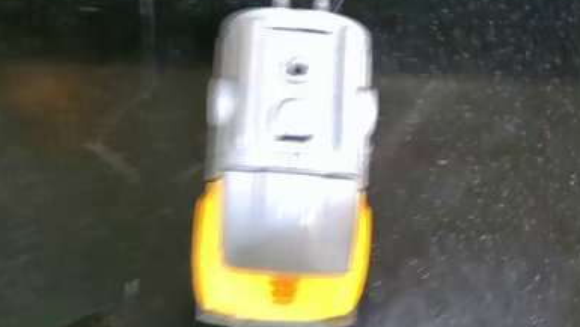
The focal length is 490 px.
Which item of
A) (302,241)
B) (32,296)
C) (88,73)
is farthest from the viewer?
(88,73)

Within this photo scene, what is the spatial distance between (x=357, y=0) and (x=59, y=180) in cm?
14.9

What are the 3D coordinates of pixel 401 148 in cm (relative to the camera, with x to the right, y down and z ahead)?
(4.9, -0.6, 21.0)

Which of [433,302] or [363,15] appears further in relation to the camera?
[363,15]

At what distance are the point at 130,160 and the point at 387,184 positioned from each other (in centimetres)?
10.7

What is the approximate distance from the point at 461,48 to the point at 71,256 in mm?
189

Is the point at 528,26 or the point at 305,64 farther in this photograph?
the point at 528,26

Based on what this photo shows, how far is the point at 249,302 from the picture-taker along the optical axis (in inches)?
5.91

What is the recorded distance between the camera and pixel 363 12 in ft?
0.74

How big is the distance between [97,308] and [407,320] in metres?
0.12

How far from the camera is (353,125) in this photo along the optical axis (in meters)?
0.14

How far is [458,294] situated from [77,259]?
15.4cm

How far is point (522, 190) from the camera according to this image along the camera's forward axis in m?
0.21

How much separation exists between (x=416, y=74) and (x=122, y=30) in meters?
0.13

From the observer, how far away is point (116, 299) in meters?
0.19

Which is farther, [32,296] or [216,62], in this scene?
[216,62]

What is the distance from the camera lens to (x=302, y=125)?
137mm

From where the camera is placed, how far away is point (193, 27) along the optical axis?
0.22m

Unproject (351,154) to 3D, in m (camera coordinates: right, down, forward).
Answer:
(0.018, -0.002, 0.138)

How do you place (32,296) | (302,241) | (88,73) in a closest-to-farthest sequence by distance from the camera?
(302,241), (32,296), (88,73)

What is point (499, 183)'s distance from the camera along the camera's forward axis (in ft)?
0.69

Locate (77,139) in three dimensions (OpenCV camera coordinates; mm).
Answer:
(-85, -9, 203)

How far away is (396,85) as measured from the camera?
21.7 centimetres
